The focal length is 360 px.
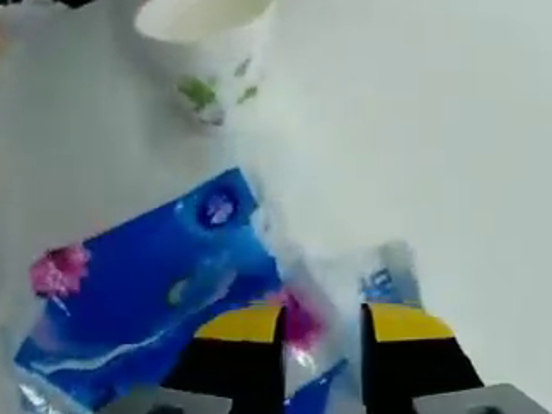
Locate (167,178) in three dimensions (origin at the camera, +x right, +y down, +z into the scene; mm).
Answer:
(-64, -16, 207)

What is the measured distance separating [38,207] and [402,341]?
0.231 m

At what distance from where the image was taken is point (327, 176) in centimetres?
19.5

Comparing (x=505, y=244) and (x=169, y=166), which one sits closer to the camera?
(x=505, y=244)

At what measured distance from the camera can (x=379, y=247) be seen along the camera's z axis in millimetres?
173

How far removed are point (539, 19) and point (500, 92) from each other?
143 millimetres

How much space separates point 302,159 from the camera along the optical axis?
0.203 metres

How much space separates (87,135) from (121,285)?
132 millimetres

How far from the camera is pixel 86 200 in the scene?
0.677ft

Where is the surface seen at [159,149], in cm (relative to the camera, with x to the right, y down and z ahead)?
(-7.4, -3.4, 21.8)

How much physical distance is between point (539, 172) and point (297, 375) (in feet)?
0.585

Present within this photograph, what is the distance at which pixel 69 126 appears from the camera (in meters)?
0.239

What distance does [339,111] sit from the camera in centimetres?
21.6

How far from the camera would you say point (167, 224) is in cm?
16.6

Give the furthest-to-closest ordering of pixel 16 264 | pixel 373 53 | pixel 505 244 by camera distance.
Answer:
pixel 373 53 > pixel 16 264 > pixel 505 244

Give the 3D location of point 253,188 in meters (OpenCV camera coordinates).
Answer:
(-0.012, -0.010, 0.197)

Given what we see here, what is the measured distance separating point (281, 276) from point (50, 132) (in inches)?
8.39

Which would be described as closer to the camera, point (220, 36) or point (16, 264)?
point (220, 36)

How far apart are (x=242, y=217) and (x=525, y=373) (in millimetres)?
156

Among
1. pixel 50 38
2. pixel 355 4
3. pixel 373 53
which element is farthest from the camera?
pixel 50 38

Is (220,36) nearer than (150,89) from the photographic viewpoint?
Yes

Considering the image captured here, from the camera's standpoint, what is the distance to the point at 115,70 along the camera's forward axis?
0.263 metres

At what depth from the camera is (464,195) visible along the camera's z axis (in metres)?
0.179
